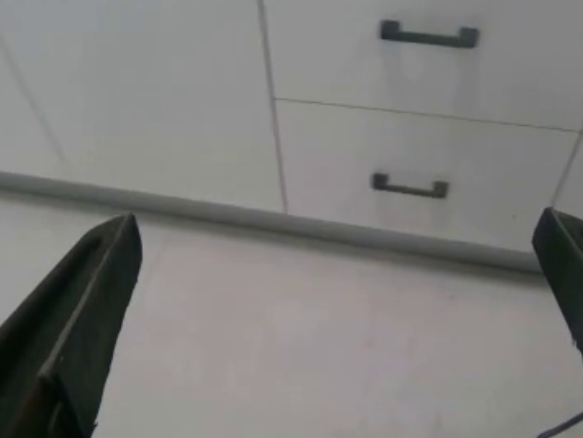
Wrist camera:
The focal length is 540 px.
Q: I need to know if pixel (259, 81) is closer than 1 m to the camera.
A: yes
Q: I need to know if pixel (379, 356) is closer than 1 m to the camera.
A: yes
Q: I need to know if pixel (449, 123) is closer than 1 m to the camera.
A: yes
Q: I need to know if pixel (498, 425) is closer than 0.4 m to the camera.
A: no
